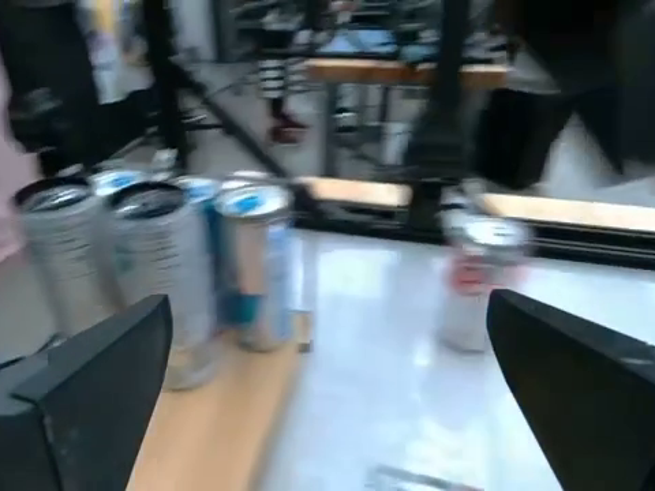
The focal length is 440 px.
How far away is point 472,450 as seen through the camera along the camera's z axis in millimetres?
360

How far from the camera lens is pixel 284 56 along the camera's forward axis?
1.995 meters

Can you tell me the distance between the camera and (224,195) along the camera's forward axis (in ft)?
1.078

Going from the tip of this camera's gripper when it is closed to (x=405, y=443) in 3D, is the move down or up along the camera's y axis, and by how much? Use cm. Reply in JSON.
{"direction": "down", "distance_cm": 14.0}

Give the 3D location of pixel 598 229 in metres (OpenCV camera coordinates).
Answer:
(0.367, -0.021, 0.638)

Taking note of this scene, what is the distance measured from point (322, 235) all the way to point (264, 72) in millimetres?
1640

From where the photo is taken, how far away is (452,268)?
422 mm

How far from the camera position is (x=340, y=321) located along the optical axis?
1.598ft

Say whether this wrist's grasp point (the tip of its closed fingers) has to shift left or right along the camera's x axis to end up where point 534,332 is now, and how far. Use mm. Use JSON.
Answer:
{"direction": "right", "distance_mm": 41}

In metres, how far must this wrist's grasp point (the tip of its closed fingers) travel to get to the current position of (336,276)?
0.449

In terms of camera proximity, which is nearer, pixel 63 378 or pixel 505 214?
pixel 63 378

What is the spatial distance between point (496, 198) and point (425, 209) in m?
0.182

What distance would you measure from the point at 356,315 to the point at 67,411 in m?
0.442

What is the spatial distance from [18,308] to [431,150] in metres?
1.660

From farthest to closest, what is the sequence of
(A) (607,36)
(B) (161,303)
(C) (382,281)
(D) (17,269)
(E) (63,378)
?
(D) (17,269)
(C) (382,281)
(A) (607,36)
(B) (161,303)
(E) (63,378)

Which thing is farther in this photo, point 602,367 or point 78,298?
point 78,298

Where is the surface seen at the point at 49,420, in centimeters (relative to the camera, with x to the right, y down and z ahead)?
(-3.8, 2.4, 5.8)

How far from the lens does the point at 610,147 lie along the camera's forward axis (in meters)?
0.181

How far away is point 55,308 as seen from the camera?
30.5cm

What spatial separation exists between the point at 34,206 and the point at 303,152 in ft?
8.957

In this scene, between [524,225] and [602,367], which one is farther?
[524,225]

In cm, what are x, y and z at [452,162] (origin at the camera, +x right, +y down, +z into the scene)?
(15.4, -10.3, 57.0)

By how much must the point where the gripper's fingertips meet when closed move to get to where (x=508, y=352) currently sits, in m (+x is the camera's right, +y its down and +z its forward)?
(0.039, 0.005, -0.008)

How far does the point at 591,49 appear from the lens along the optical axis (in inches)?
6.92

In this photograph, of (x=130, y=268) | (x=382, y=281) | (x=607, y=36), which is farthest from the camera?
(x=382, y=281)

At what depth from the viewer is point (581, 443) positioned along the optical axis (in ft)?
0.269

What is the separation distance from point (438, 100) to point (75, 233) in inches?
16.79
